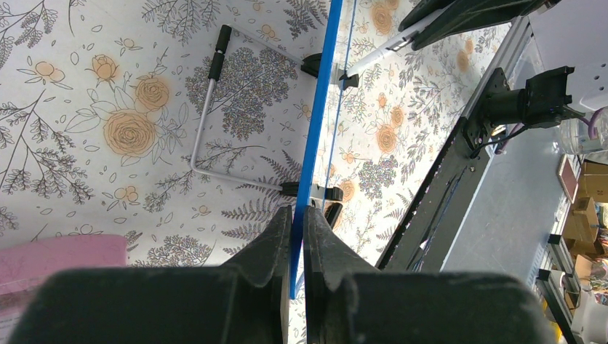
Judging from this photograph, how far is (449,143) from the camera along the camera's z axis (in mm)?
549

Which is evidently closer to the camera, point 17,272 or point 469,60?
point 17,272

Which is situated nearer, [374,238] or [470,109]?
[374,238]

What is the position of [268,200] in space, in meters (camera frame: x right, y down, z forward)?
(-0.039, 0.031, 0.344)

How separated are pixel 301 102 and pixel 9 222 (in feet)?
0.917

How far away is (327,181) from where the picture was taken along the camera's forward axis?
1.285ft

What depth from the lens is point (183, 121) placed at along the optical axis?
0.292 meters

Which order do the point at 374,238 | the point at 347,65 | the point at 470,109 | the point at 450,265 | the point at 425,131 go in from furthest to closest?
the point at 470,109, the point at 450,265, the point at 425,131, the point at 374,238, the point at 347,65

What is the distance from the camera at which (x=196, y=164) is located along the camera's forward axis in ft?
0.981

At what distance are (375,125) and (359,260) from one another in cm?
38.1

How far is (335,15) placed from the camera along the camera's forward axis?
158 millimetres

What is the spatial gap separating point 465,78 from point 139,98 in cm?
55.0

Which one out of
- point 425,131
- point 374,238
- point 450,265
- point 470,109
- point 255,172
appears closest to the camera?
point 255,172

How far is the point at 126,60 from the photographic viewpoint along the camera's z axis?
0.265 metres

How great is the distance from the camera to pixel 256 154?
33.5 cm

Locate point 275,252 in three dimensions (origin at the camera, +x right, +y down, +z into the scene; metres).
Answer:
(-0.008, 0.022, 0.087)

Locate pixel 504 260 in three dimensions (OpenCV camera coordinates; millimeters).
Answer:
(439, 193, 673)

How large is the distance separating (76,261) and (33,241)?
32 millimetres

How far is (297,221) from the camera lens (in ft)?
0.392

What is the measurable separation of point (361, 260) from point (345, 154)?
1.087ft

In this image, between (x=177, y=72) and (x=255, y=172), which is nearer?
(x=177, y=72)

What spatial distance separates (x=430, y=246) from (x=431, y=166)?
0.133 m

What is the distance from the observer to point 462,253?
22.55 inches
